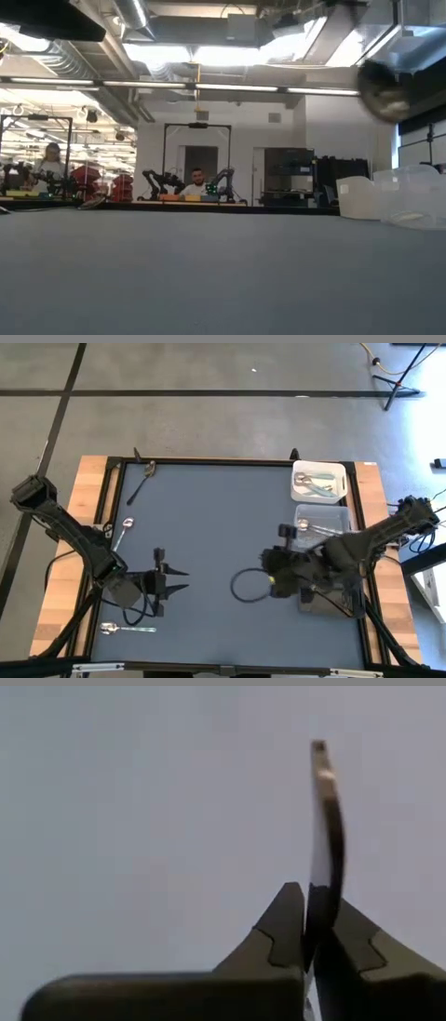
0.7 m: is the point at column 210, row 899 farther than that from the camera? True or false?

False.

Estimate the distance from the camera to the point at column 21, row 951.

0.303 m.

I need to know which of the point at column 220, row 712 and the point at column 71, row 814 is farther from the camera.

The point at column 220, row 712.

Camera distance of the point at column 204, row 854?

0.346 m.

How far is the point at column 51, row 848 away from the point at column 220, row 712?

0.215 m.

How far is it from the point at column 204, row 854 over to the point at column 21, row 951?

0.162 m.

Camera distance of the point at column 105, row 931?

0.316 m.

